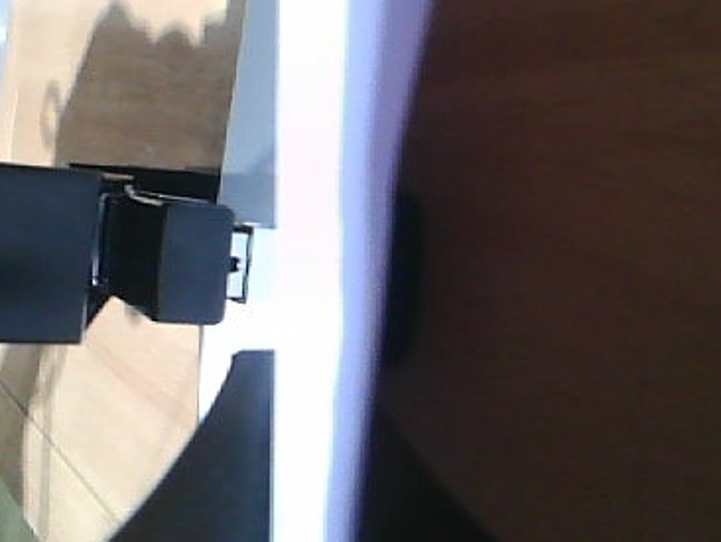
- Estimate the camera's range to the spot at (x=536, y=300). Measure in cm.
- About 17.6 cm.
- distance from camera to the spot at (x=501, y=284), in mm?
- About 184 mm.
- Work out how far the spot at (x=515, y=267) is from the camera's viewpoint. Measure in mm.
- About 181 mm.
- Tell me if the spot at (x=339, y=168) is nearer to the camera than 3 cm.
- Nope.
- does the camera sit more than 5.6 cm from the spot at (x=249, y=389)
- Yep.
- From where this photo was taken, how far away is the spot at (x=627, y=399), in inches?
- About 6.4 in.
